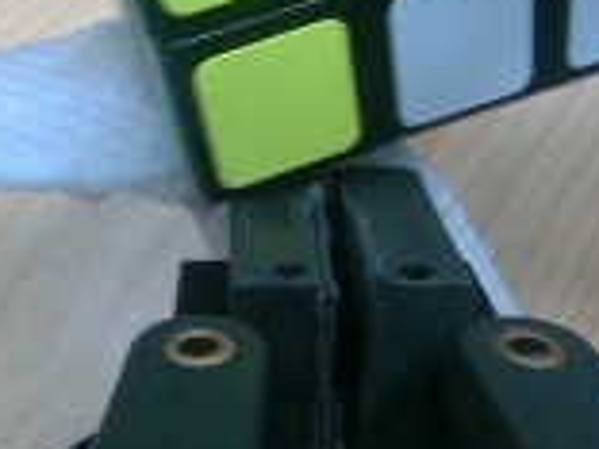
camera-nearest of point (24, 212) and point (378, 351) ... Point (378, 351).
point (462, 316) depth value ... 7.8 cm.
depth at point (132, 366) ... 6.9 cm.
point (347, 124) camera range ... 8.6 cm.
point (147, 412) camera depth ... 6.4 cm.
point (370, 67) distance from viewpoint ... 8.2 cm.
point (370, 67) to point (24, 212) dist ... 15.7 cm.
